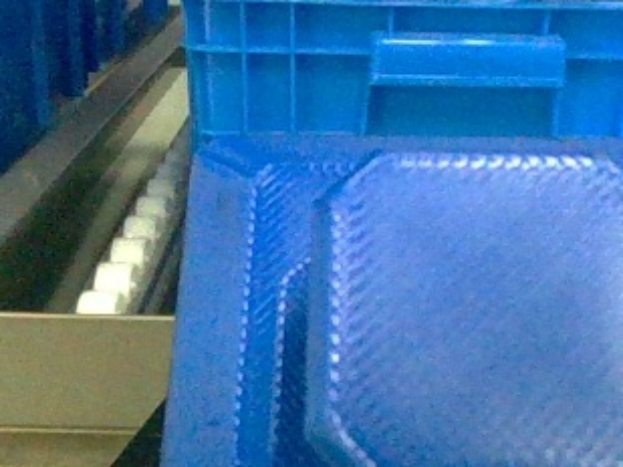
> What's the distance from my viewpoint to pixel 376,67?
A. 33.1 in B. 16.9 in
B. 16.9 in
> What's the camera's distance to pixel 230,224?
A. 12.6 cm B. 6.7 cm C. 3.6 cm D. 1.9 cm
B. 6.7 cm
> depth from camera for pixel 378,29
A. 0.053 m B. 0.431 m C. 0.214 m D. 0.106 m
B. 0.431 m
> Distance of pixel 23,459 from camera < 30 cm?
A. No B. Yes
A. No
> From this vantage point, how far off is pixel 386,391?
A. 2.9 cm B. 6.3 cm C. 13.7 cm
B. 6.3 cm
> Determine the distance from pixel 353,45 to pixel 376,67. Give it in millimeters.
19 mm
